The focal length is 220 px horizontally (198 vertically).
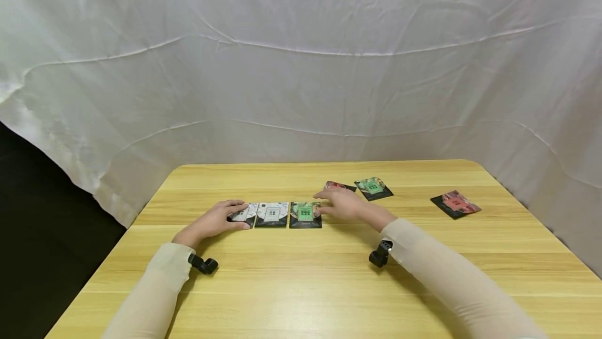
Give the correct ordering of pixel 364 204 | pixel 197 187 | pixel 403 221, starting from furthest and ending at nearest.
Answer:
pixel 197 187 > pixel 364 204 > pixel 403 221

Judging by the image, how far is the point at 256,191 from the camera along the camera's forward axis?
0.674 m

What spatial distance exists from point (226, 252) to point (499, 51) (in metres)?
0.803

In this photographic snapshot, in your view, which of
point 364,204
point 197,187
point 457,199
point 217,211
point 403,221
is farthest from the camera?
point 197,187

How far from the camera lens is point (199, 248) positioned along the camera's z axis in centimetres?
52.9

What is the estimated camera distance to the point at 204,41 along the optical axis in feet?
1.740

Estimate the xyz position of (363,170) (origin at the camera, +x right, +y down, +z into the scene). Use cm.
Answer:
(20.5, 0.3, 71.6)

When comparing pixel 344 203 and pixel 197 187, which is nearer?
pixel 344 203

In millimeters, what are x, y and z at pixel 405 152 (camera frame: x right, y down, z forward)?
(350, -61, 740)

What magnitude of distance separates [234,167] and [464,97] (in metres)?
0.703

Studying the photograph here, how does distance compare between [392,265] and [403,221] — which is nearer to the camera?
[403,221]

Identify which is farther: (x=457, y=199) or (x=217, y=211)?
(x=457, y=199)

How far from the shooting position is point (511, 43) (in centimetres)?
50.3

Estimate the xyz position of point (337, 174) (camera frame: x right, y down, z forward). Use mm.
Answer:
(118, 18, 713)

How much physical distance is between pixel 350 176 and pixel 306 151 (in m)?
0.172

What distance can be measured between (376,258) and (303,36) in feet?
1.819

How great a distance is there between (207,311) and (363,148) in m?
0.617

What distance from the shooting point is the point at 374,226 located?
45.0cm

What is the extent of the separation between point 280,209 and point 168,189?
1.178ft

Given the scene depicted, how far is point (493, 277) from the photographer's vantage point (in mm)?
436

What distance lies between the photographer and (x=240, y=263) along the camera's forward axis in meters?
0.487

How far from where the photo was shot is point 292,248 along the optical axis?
0.508 meters

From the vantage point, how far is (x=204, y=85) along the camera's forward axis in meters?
0.605
